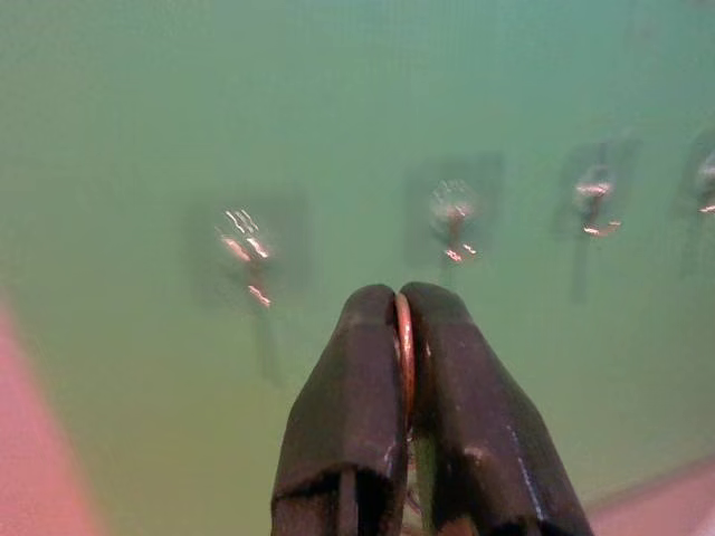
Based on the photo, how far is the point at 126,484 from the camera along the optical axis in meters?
0.230

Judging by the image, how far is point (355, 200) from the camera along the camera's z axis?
0.207 metres

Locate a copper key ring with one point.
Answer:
[402,351]

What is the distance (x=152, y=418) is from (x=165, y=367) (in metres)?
0.029

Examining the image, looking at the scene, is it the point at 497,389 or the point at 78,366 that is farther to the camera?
the point at 78,366

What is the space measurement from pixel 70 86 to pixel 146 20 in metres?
0.034

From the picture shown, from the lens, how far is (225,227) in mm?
192

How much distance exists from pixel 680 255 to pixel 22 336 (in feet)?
1.226

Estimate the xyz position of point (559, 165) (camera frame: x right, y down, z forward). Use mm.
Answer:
(103, -53, 236)

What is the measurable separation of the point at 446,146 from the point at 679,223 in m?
0.183

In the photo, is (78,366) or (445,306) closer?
(445,306)

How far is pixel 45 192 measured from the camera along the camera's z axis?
0.165 m

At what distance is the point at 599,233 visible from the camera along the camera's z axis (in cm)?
26.7

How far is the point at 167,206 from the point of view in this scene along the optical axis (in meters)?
0.181

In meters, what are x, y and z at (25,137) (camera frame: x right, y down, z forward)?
(-0.116, -0.045, 0.156)

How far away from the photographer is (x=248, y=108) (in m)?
0.176

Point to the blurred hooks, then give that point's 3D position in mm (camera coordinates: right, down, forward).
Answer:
[454, 212], at (46, -27, 227)

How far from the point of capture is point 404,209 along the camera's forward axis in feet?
0.712
